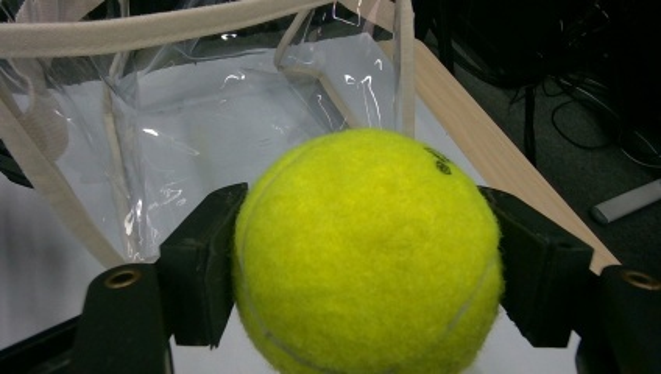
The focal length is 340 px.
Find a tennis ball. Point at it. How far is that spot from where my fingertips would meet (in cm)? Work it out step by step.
Where the fingertips would meet: pixel (356, 206), depth ≈ 11.2 cm
Tennis ball: pixel (368, 278), depth ≈ 6.4 cm
Forward = object depth - fingertip depth = 6.4 - 11.2 = -4.8 cm
Right of the fingertips ≈ -0.1 cm
Down from the fingertips ≈ 1.1 cm
Distance = √(forward² + right² + down²) = √((-4.8)² + (-0.1)² + 1.1²) = 4.9 cm
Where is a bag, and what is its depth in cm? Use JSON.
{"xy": [156, 102], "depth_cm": 36.9}
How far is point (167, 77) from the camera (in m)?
0.39
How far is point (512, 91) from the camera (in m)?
1.49
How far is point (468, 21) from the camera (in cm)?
146.0
